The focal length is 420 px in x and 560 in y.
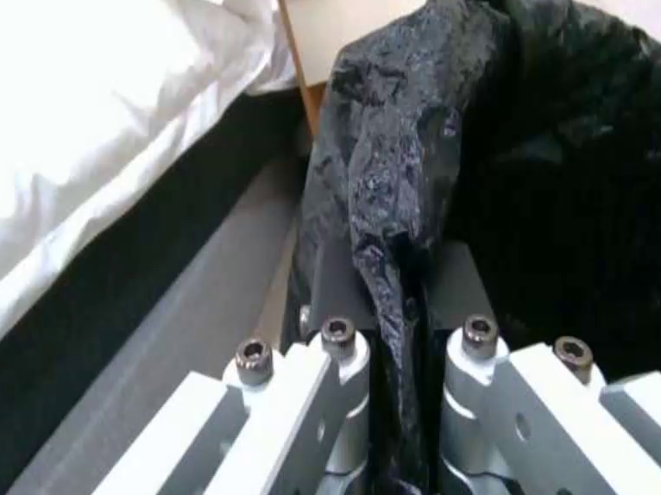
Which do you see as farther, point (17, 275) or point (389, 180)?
point (17, 275)

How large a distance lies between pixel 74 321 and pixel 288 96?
0.655m

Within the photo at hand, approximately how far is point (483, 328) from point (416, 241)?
2.1cm

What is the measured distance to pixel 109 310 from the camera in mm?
527

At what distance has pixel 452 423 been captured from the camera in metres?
0.093

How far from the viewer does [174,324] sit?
2.015 ft

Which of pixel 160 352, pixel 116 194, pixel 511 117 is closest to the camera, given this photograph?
pixel 511 117

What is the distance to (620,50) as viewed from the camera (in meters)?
0.164

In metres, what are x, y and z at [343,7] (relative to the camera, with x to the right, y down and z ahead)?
(0.023, -0.313, 0.721)

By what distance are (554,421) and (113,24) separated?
55.8 cm

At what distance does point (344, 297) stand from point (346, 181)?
31mm

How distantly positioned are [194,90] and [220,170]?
6.06 inches

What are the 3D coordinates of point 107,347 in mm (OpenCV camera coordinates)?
(-272, 92, 528)

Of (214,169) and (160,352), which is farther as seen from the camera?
(214,169)

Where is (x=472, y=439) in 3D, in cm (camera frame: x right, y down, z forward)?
(3.1, 3.1, 9.1)

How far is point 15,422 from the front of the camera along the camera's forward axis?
0.434 meters

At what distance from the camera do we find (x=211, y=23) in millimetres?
602

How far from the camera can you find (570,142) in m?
0.177

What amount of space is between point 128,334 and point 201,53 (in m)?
0.301

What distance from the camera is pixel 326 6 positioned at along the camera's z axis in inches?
28.87

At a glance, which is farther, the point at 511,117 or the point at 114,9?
the point at 114,9

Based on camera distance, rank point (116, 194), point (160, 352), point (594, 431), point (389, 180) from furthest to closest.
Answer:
point (160, 352), point (116, 194), point (389, 180), point (594, 431)

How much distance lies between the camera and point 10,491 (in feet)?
1.411
